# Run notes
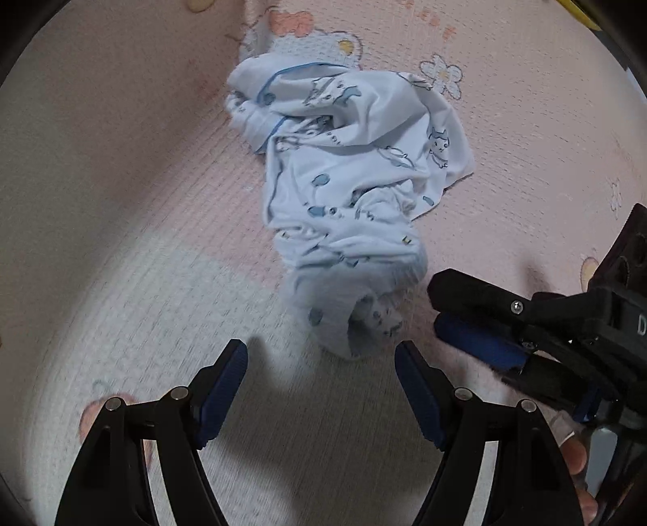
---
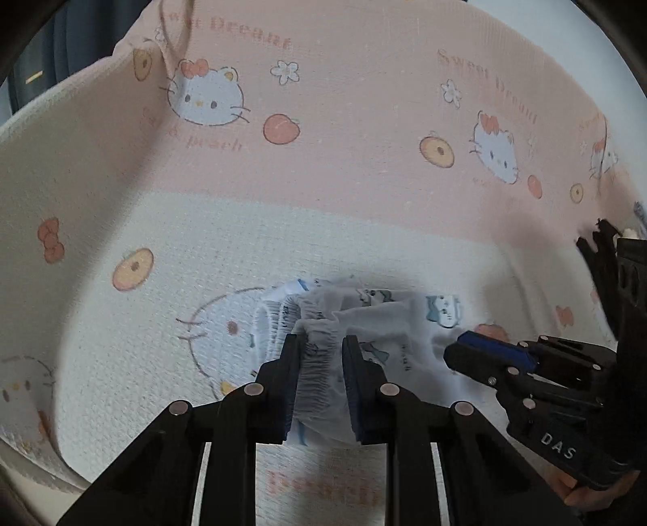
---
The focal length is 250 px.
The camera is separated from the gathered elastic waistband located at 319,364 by 0.130 meters.
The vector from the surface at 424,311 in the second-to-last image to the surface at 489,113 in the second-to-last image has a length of 0.247 meters.
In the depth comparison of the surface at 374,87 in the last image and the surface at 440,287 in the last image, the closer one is the surface at 440,287 in the last image.
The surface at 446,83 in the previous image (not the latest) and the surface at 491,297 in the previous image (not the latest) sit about 0.264 meters from each other.
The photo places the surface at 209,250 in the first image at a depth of 0.160 meters.
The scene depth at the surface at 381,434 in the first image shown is 0.109 meters.
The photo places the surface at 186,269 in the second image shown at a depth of 0.233 meters.
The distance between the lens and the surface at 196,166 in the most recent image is 0.323 meters.
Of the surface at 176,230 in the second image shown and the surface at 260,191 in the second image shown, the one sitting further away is the surface at 260,191 in the second image shown.
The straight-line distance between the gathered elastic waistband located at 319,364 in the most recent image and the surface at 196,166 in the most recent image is 0.346 meters.
